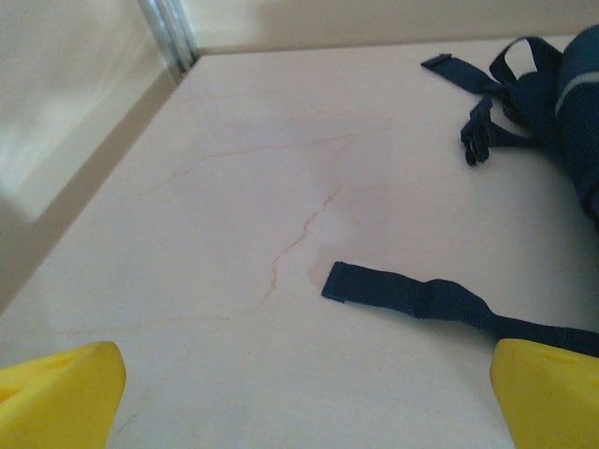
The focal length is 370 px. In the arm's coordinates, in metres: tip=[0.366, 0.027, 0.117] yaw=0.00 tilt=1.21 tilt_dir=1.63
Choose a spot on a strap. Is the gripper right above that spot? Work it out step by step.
Strap: pixel (433, 299)
Spot straight below the gripper: (339, 443)
Error right in the picture ≈ 0.054 m
Error up in the picture ≈ 0.062 m
Picture right, in the arm's axes = (cos(yaw), sin(yaw)) = (cos(0.00), sin(0.00)) = (1.000, 0.000)
Picture up, in the arm's axes = (-sin(yaw), cos(yaw)) = (0.000, 1.000)
Move = error right × picture right + error up × picture up = 0.054 × (1.000, 0.000) + 0.062 × (0.000, 1.000) = (0.054, 0.062) m
Target = tip + move = (0.366, 0.027) + (0.054, 0.062) = (0.420, 0.089) m
Length of the move = √(0.054² + 0.062²) = 0.082 m
Lined up (within 0.02 m)? 0.082 ≥ 0.02, so no
